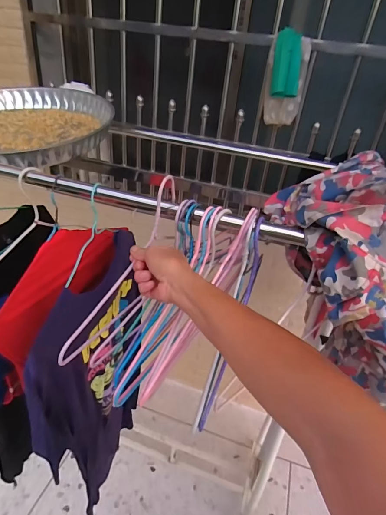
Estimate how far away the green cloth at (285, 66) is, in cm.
86.4
